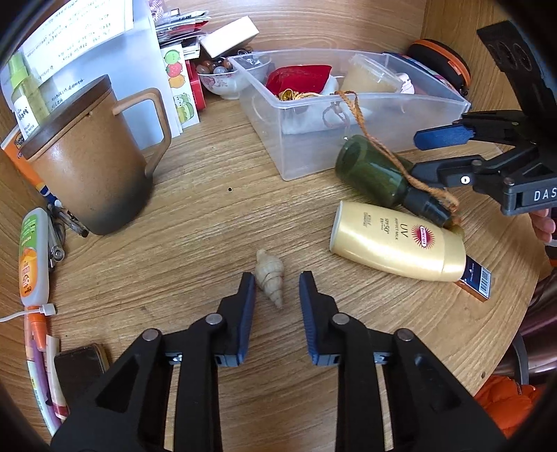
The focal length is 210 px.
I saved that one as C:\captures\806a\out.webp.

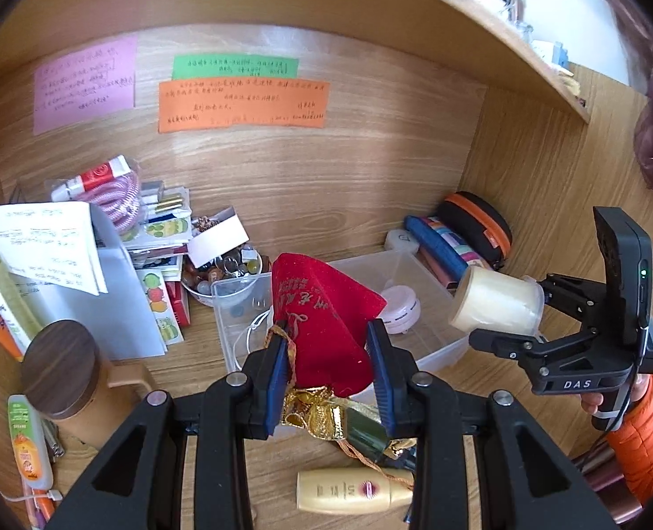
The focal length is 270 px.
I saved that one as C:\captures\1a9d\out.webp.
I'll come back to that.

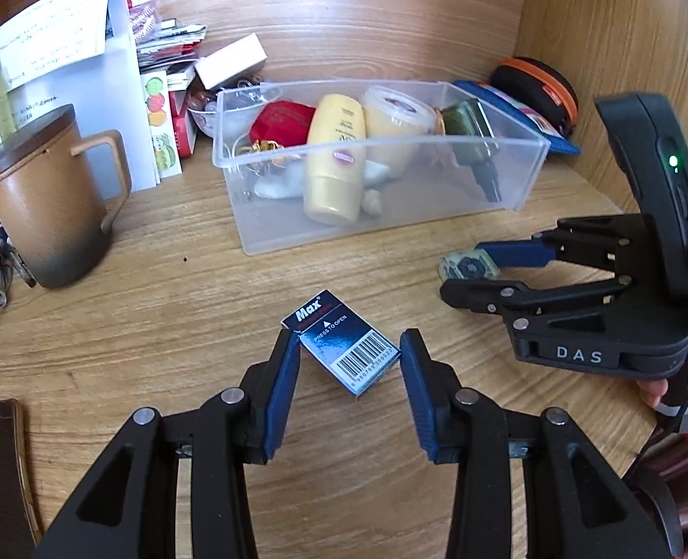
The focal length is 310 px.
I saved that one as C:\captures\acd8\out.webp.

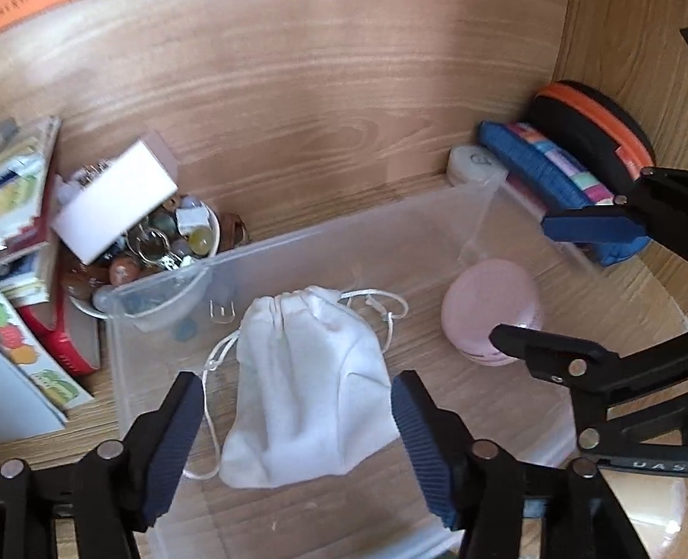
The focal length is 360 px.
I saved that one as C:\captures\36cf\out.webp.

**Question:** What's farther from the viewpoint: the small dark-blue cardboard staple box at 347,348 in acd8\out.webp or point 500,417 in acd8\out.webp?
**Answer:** The small dark-blue cardboard staple box at 347,348 in acd8\out.webp.

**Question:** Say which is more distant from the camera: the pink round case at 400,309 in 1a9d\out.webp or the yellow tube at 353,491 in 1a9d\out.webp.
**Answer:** The pink round case.

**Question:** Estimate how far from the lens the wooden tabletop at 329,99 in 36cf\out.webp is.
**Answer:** 25.7 centimeters.

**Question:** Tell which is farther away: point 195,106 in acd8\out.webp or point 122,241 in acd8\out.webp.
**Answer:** Point 195,106 in acd8\out.webp.

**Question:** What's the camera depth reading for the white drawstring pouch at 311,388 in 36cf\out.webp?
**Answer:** 15.3 centimeters.

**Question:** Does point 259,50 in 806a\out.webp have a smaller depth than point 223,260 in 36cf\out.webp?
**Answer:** No.

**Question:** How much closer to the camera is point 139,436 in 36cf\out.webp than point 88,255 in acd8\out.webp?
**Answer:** 9.3 centimeters.

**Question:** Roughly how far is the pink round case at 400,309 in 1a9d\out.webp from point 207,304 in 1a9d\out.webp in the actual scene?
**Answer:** 22.8 centimeters.

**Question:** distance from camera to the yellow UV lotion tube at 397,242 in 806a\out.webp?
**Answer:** 11.3 centimeters.

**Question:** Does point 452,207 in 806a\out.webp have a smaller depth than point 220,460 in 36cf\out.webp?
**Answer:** Yes.

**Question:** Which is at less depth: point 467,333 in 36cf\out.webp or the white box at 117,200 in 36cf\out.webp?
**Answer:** The white box at 117,200 in 36cf\out.webp.

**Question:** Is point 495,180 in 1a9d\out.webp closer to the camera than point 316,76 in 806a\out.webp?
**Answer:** No.

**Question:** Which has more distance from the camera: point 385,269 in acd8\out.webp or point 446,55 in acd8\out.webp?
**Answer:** Point 446,55 in acd8\out.webp.

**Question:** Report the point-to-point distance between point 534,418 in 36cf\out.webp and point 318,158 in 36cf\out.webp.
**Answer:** 25.5 centimeters.

